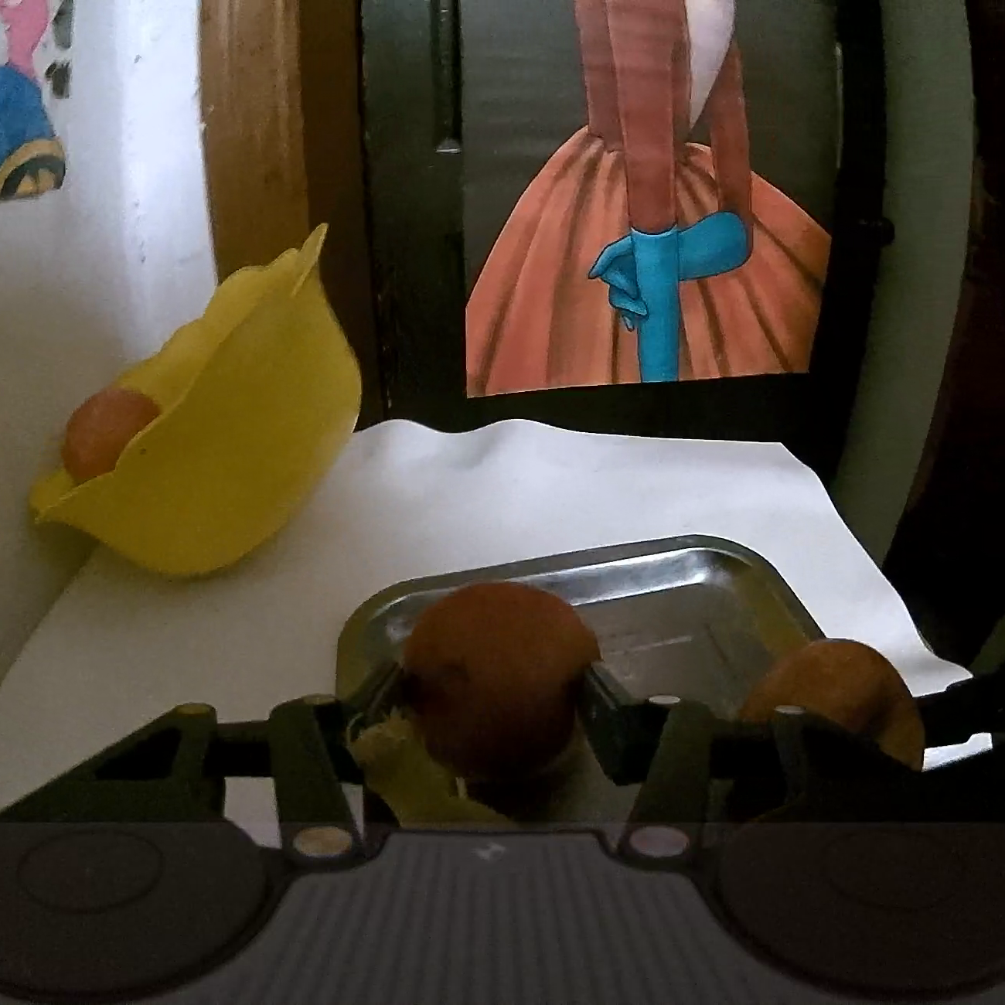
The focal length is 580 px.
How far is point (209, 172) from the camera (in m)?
0.326
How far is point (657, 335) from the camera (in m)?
0.730
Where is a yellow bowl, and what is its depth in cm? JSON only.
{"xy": [256, 389], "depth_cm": 21.7}
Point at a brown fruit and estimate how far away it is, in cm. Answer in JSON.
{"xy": [496, 657], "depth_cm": 15.1}
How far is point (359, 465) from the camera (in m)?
0.391
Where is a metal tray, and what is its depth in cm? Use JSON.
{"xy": [694, 619], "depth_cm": 25.3}
